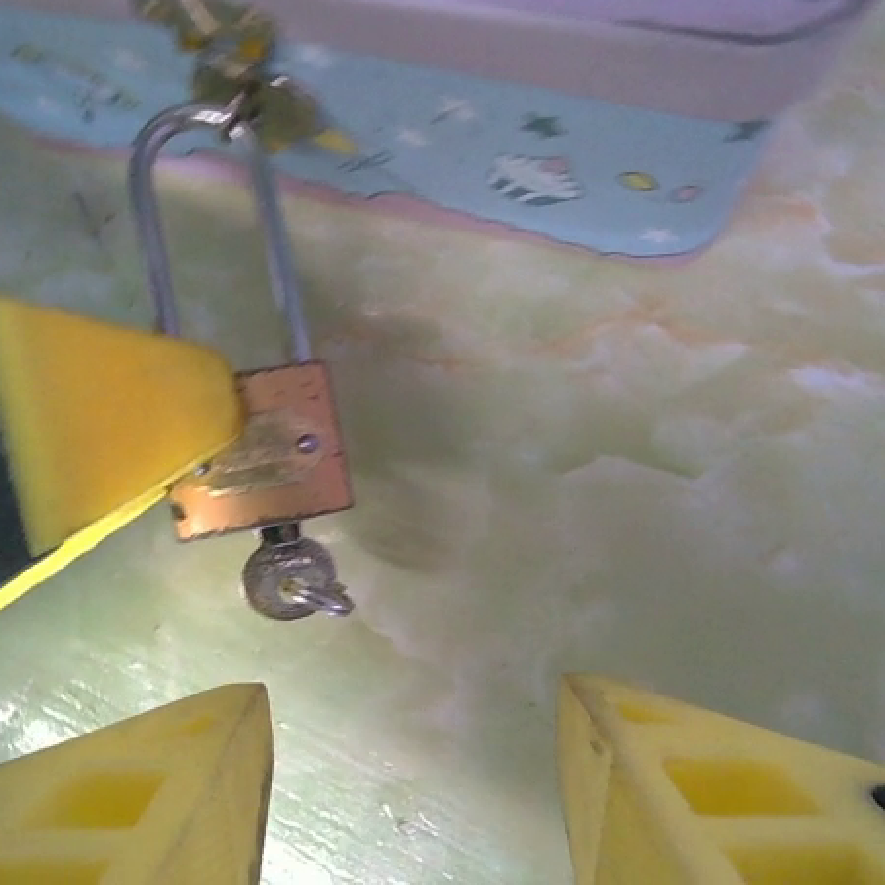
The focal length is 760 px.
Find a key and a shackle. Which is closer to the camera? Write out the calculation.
Key: at (292, 581), depth ≈ 12.8 cm
Shackle: at (206, 219), depth ≈ 17.7 cm
Comparison: 12.8 < 17.7
Answer: key
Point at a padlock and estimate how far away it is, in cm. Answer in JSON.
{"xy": [266, 454], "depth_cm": 12.4}
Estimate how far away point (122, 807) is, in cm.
7.3
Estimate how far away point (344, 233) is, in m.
0.171
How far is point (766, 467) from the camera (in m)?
0.147
